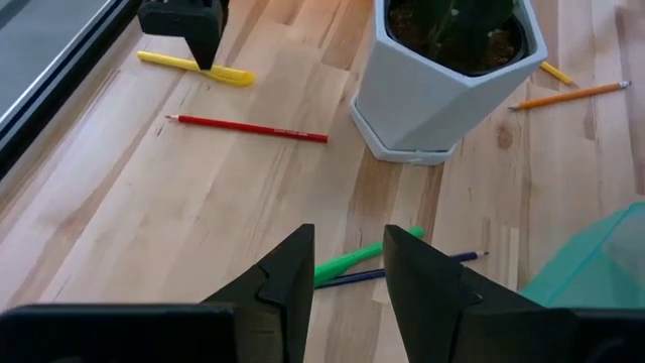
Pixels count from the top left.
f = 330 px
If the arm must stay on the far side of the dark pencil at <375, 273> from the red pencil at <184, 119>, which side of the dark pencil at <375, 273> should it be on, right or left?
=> Right
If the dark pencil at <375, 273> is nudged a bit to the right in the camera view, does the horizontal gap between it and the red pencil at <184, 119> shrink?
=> No
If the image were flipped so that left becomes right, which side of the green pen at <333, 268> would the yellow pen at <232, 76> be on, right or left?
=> Right
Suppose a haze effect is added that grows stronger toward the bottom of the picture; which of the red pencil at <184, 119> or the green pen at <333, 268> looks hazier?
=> The green pen
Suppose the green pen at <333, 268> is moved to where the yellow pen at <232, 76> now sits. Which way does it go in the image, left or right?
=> Left
